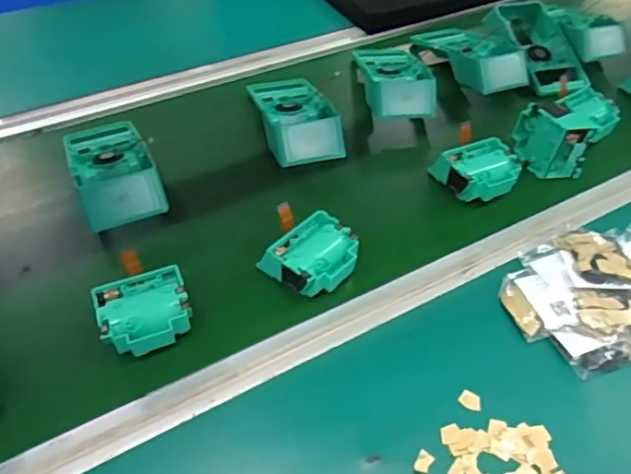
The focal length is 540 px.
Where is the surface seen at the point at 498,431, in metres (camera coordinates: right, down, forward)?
(0.144, 0.153, 0.428)

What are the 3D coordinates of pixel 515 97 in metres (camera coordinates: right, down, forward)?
(0.279, -0.196, 0.768)

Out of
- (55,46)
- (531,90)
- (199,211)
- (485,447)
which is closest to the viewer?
(485,447)

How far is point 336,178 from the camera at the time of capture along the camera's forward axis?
0.624 m

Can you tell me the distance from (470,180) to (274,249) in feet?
0.748

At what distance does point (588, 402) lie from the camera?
1.480ft

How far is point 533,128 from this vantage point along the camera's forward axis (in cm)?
63.1

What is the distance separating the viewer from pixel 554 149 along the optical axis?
24.20 inches

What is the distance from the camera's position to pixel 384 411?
435mm

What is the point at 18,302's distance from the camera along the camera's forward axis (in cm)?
50.3

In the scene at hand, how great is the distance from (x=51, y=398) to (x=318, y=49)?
0.628 m

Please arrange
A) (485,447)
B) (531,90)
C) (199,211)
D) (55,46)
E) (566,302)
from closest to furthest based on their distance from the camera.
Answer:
1. (485,447)
2. (566,302)
3. (199,211)
4. (531,90)
5. (55,46)

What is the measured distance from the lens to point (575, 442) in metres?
0.428

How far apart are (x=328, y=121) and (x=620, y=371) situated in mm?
379

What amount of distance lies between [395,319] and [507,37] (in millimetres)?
503

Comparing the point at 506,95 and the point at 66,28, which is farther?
the point at 66,28

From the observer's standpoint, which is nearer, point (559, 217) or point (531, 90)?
point (559, 217)

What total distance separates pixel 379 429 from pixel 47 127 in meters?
0.561

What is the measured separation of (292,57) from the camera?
0.825 metres

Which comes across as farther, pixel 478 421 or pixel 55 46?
pixel 55 46

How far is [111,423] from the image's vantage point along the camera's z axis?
0.419 m

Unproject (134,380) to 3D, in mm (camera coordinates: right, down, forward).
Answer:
(-153, 121, 455)

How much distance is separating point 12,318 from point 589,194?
0.614 metres
